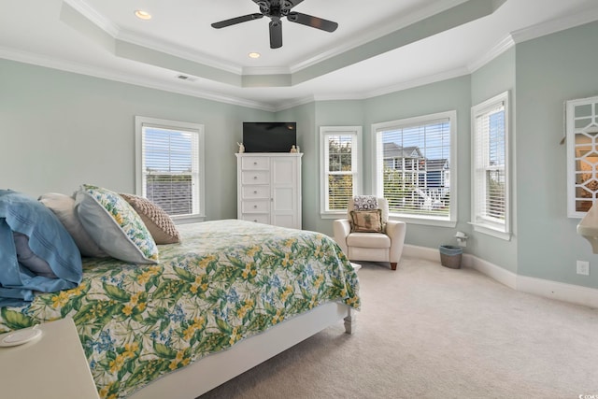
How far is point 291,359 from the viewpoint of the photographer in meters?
1.91

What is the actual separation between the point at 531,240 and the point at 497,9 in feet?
7.42

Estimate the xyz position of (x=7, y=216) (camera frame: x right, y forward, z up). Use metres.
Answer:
(-1.05, 1.03, -0.06)

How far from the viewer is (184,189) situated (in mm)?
4535

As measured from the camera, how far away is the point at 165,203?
14.2 feet

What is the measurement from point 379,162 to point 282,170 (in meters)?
1.65

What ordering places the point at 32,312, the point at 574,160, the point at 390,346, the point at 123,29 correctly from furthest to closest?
the point at 123,29
the point at 574,160
the point at 390,346
the point at 32,312

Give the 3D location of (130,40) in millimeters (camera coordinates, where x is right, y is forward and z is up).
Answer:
(-1975, 3352, 1860)

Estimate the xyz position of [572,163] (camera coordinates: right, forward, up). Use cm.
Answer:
(258, 271, 34)

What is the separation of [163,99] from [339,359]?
4148mm

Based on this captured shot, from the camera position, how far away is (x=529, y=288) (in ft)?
9.78

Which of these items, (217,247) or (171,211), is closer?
(217,247)

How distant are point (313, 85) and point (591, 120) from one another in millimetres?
3215

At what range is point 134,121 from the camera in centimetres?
397

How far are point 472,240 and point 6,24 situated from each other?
5.66 meters

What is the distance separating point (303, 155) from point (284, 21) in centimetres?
238

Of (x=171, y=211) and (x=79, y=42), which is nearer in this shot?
(x=79, y=42)

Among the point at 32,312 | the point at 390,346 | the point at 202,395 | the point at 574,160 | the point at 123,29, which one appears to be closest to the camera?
the point at 32,312

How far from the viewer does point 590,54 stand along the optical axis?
265 cm

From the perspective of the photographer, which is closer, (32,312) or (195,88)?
(32,312)

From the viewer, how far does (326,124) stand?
5.00 meters

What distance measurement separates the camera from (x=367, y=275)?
3623mm

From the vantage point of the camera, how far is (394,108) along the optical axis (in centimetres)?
460
